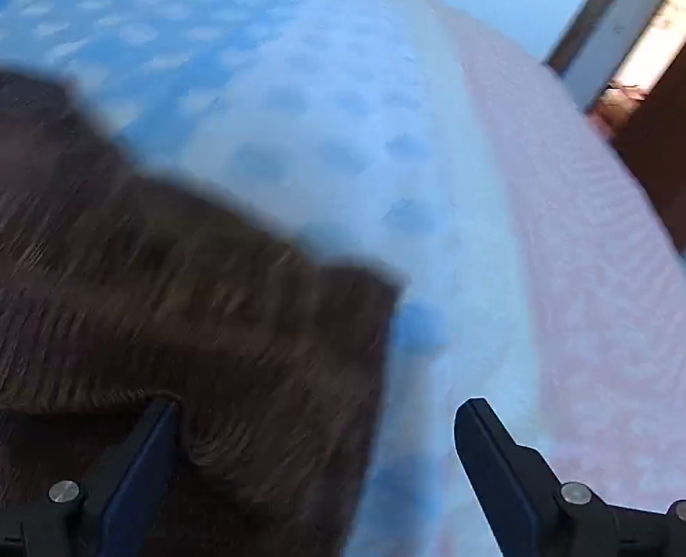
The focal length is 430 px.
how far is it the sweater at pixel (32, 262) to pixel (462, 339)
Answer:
Roughly 19.0 cm.
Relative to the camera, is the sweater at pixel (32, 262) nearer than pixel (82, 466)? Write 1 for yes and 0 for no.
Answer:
0
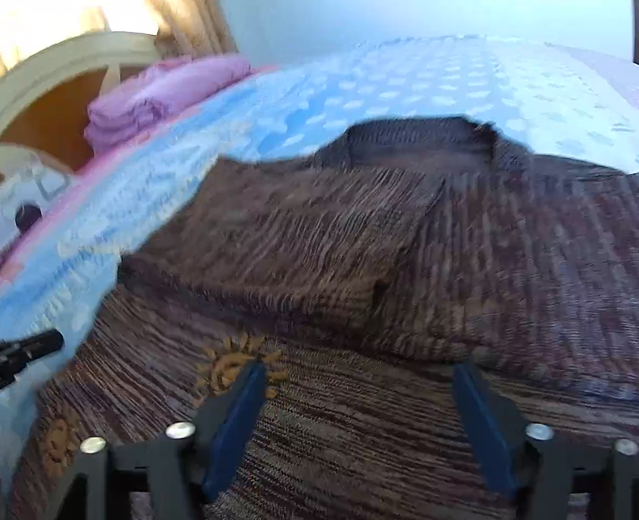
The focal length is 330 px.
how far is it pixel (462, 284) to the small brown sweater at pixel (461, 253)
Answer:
Roughly 2.2 cm.
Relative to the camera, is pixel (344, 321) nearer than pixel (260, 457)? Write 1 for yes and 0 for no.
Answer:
0
